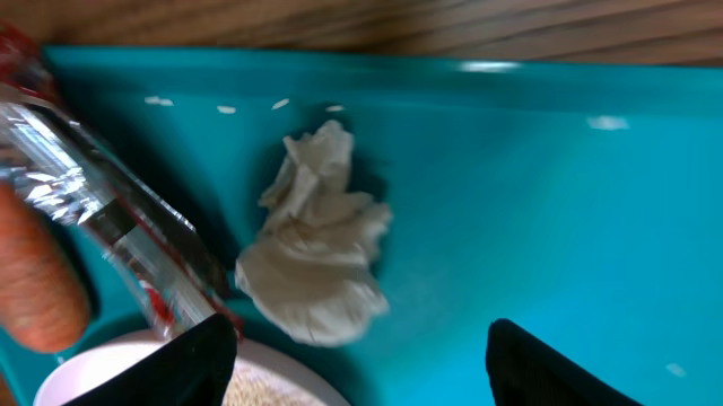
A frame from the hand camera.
The distance separating the carrot at (43, 299) from the fingertips is 138 millimetres.
The distance separating the wrapper at (71, 179) from the fingertips is 86 millimetres.
